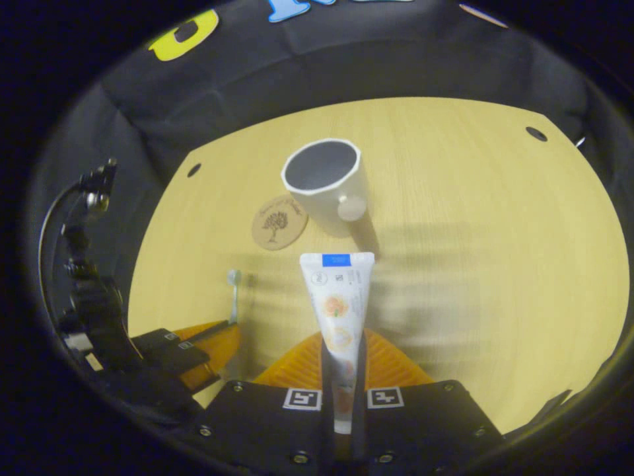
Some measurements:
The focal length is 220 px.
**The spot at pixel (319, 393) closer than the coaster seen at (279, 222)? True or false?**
true

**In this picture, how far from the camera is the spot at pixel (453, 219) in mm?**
229

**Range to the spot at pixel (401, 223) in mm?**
247

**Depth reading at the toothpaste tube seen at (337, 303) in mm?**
113

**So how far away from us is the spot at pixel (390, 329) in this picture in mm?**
195

